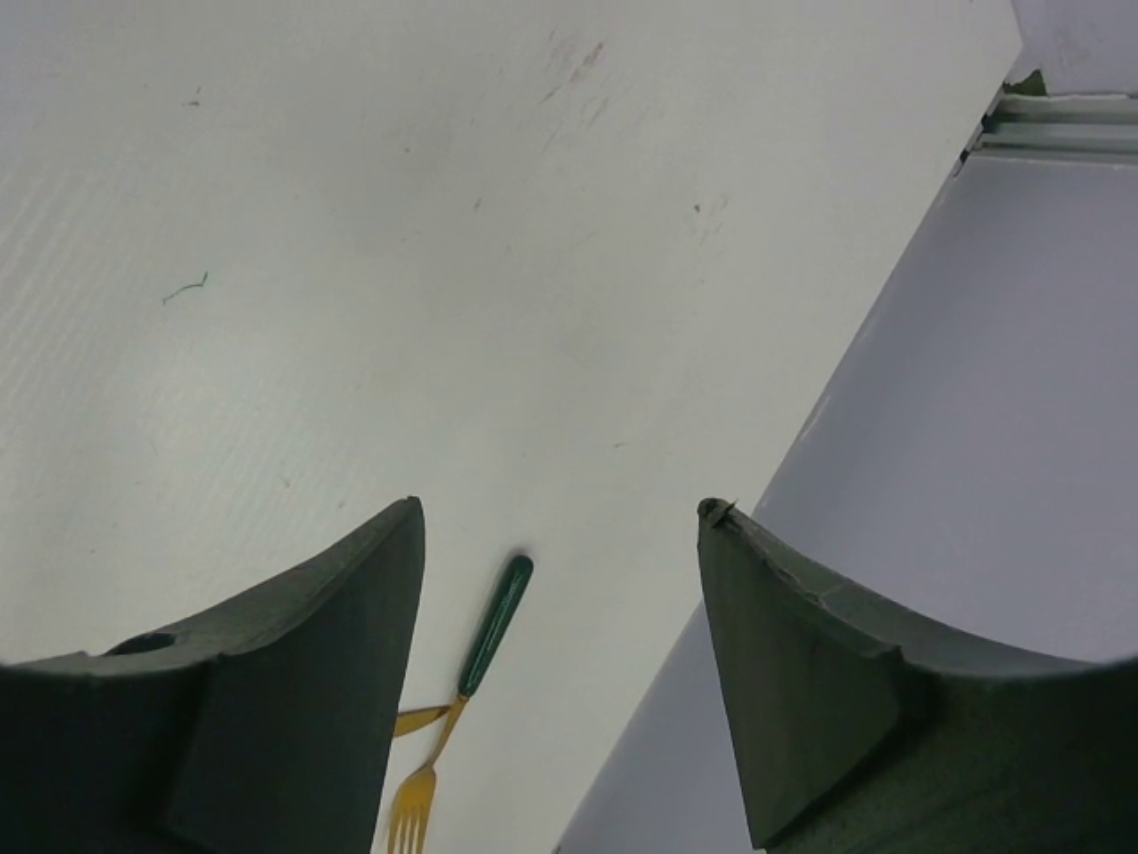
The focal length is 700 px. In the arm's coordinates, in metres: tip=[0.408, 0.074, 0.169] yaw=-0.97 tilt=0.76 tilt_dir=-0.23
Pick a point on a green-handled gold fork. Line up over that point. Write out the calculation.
Green-handled gold fork: at (416, 792)
Where the gripper would land: (327, 341)
Gap right in the picture ≈ 0.016 m
Gap up in the picture ≈ -0.260 m
Picture right, in the arm's axes = (cos(yaw), sin(yaw)) = (cos(-0.97), sin(-0.97)) = (0.565, -0.825)
Picture up, in the arm's axes = (-sin(yaw), cos(yaw)) = (0.825, 0.565)
Move = gap right * picture right + gap up * picture up = 0.016 * (0.565, -0.825) + (-0.260) * (0.825, 0.565) = (-0.205, -0.160) m
Goal = tip + move = (0.408, 0.074) + (-0.205, -0.160) = (0.203, -0.086) m
Length of the move = sqrt((-0.205)^2 + (-0.160)^2) = 0.260 m
Lined up before moving (within 0.02 m)? 0.260 >= 0.02, so no
